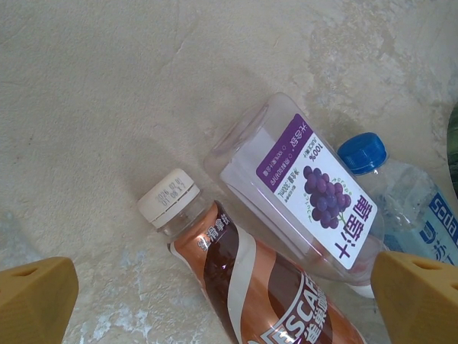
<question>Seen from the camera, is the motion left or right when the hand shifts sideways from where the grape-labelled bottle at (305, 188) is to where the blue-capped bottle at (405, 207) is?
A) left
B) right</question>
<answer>B) right</answer>
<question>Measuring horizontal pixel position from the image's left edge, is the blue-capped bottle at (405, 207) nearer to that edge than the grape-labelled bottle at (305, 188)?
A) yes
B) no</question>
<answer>B) no</answer>
